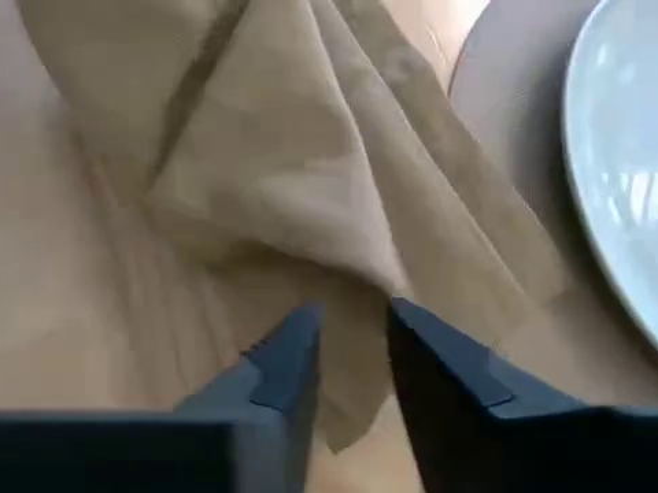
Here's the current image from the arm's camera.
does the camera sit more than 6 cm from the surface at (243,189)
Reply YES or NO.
YES
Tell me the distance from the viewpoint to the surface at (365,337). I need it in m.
approx. 0.165 m
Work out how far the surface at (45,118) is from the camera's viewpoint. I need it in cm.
approx. 17.6 cm
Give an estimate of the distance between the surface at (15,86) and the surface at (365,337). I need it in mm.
approx. 171 mm
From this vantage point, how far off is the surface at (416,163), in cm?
approx. 18.9 cm
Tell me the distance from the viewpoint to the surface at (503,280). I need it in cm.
approx. 19.4 cm
